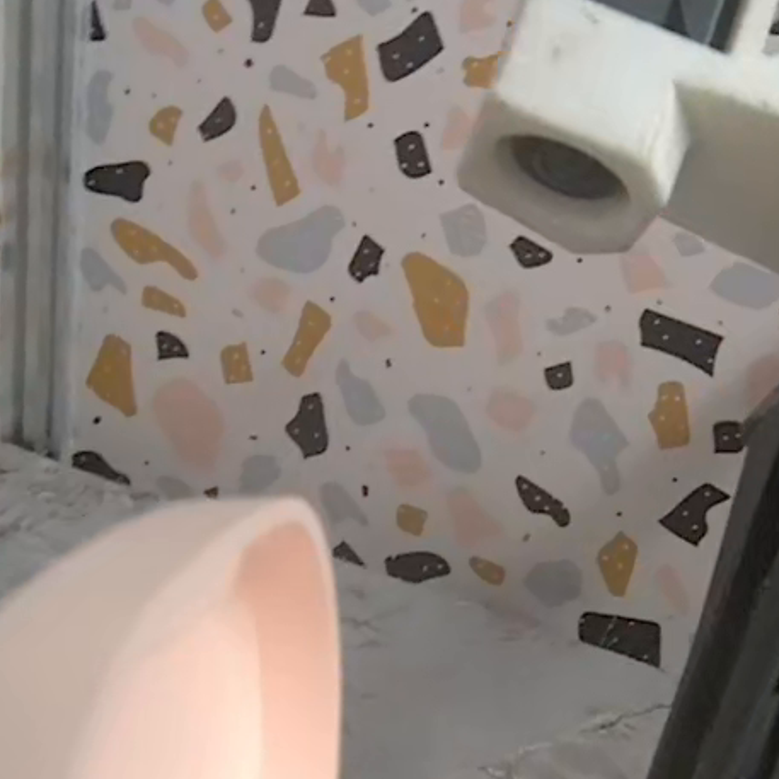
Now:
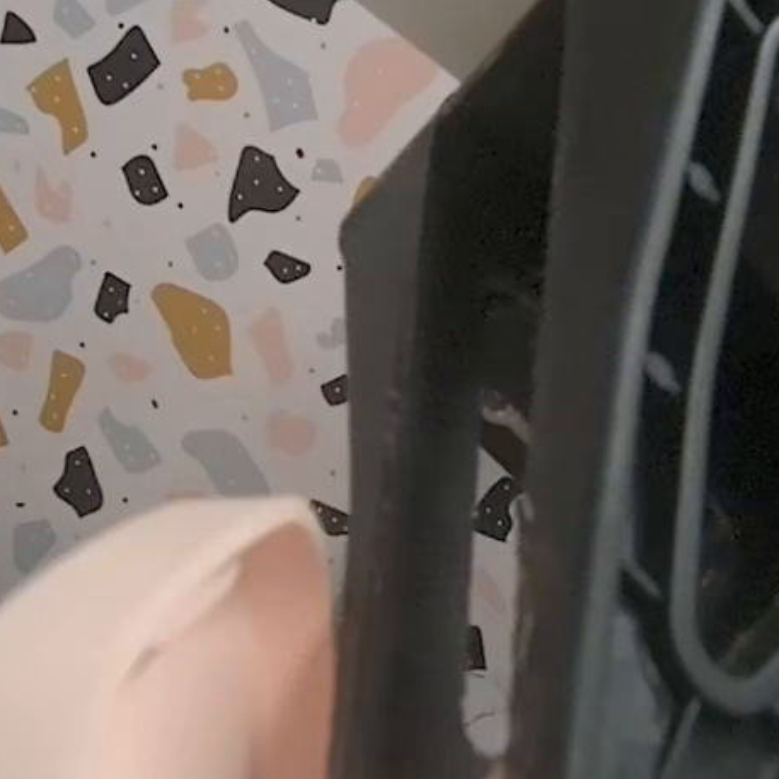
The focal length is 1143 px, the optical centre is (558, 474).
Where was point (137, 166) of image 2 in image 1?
[408, 140]
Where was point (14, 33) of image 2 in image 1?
[317, 6]
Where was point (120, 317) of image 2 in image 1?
[370, 278]
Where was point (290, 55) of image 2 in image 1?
hidden
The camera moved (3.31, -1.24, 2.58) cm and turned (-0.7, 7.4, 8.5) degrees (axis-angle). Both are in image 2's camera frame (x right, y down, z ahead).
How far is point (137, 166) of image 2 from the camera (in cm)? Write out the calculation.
Same point in image 1: (408, 140)
Lens distortion: small, but non-square pixels can throw off triangulation
Estimated depth ≈ 66.6 cm
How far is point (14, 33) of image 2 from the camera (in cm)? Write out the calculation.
Same point in image 1: (317, 6)
Lens distortion: small, but non-square pixels can throw off triangulation
Estimated depth ≈ 64.5 cm
